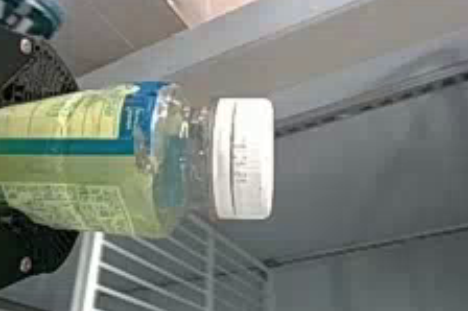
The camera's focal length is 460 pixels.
Q1. If you scanned the image starting at its left edge, which would you reach last, the white cap located at [243, 165] or the bottle located at [105, 161]?
A1. The white cap

Q2. If you cropped inward from the right edge of this photo, which would be cut off first, the bottle located at [105, 161] or the white cap located at [243, 165]?
A2. The white cap

